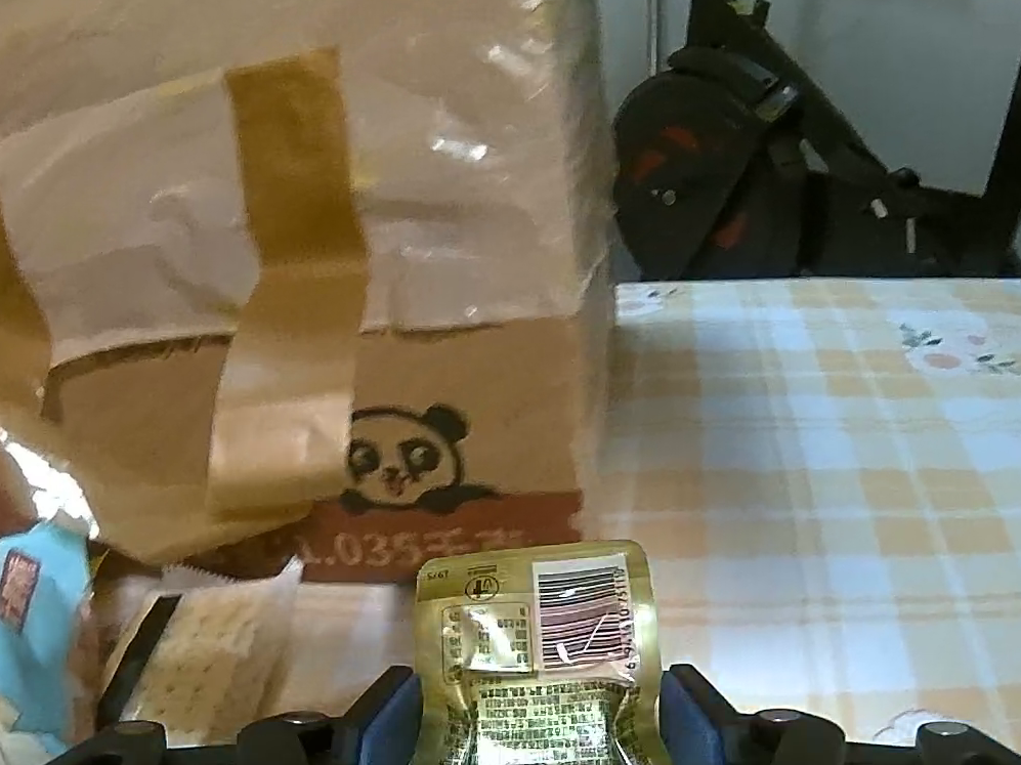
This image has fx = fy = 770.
For a robot that picked up the cartoon panda located at (405, 459), which way would it carry it to reach the exercise bike located at (718, 190), left or right in the frame?
Right
is the barcode label located at (582, 597) left or right of the cartoon panda located at (405, 459) in this picture?
Right
On screen, is the barcode label located at (582, 597) positioned down or up compared with the cartoon panda located at (405, 459)?
Down
For reaching the exercise bike located at (718, 190), does the barcode label located at (582, 597) go up or down in the picture?
Up
